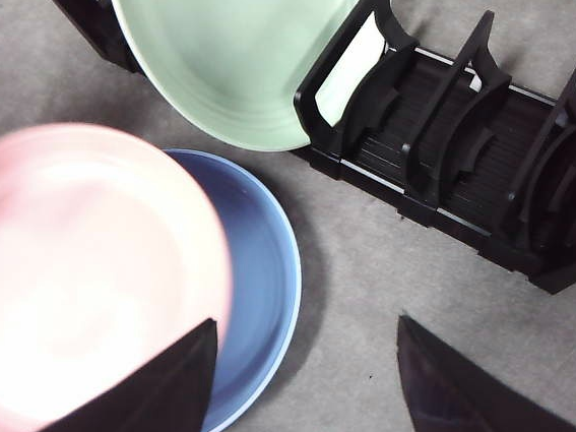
Q: Could you work out how far sideways the hand must move to line up with the black dish rack at pixel (494, 163) (inches)?
A: 5.0 right
Q: gripper pushed 9 inches where it points... still short of the pink plate at pixel (101, 253)? Return a boolean.
A: False
Q: Report fingertip-to-blue plate at pixel (266, 261) range. In inches, please.
A: 7.4
Q: In which lateral direction, left or right, does the pink plate at pixel (101, 253) sit relative to the gripper?
A: left
